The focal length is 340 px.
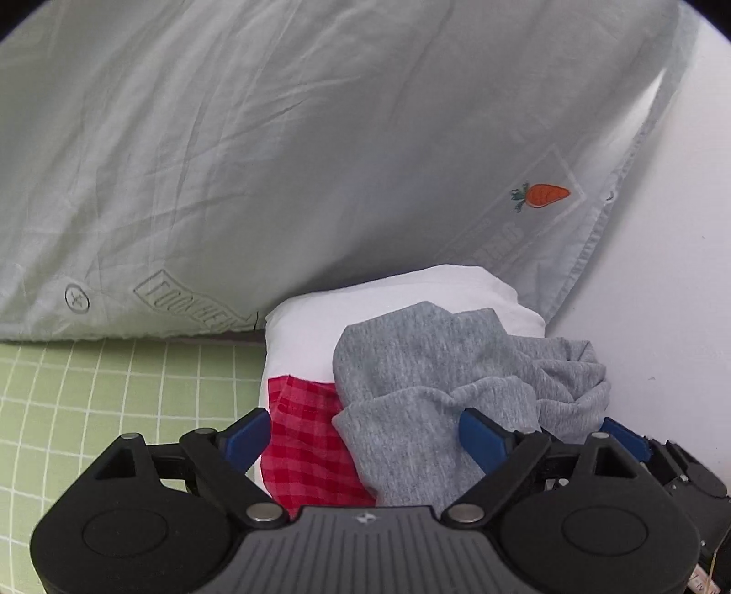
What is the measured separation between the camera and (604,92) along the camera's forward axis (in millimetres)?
175

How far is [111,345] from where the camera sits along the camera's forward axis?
28.7 cm

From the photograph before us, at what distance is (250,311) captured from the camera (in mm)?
277

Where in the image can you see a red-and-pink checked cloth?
(306,453)

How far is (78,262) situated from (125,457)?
0.718ft

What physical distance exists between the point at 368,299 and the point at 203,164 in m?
0.154

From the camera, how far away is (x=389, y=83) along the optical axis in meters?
0.158

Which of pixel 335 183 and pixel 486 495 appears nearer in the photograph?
pixel 486 495

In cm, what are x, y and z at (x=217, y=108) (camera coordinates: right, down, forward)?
(-8.6, -13.1, 15.3)

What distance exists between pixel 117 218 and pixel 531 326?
12.39 inches

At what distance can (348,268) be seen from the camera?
0.892ft

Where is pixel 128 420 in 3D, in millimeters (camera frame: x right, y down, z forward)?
(-214, 78, 248)

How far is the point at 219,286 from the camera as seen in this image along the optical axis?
0.242 meters

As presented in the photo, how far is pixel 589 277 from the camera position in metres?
0.293

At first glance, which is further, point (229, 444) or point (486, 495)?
point (229, 444)

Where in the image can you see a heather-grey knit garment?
(430,389)

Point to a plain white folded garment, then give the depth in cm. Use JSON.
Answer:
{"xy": [311, 334], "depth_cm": 24.7}

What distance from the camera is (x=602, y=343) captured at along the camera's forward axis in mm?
279

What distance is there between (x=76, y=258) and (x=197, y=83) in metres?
0.166

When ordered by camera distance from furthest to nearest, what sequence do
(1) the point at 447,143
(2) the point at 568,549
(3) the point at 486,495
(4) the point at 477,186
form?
(4) the point at 477,186, (1) the point at 447,143, (3) the point at 486,495, (2) the point at 568,549
